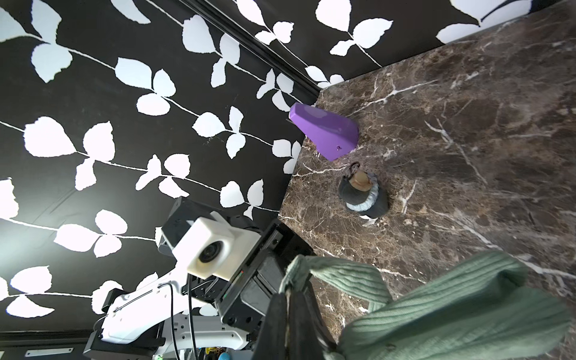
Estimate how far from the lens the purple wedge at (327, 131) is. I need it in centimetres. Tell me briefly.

Depth: 53.8cm.

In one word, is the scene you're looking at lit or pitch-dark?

Lit

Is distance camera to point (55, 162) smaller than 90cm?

yep

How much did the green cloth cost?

Can't tell from the photo.

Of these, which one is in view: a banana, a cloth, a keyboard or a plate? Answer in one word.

Cloth

